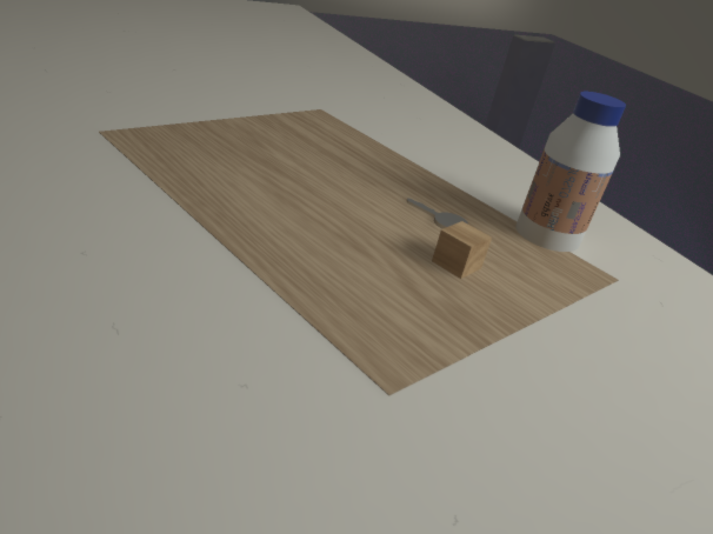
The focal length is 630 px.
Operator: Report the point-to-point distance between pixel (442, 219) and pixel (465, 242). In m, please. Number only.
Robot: 0.073
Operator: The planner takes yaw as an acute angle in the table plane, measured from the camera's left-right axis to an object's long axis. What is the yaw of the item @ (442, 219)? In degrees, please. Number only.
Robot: 25
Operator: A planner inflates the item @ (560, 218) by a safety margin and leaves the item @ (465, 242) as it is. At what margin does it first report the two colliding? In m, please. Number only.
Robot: 0.068
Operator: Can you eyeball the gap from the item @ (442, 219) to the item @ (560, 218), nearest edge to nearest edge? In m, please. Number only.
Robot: 0.040
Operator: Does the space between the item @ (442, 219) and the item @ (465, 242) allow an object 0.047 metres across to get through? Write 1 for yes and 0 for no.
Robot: 0
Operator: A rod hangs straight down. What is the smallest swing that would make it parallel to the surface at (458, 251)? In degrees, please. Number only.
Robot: 0
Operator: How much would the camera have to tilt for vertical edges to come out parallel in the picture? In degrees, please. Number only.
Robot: 31
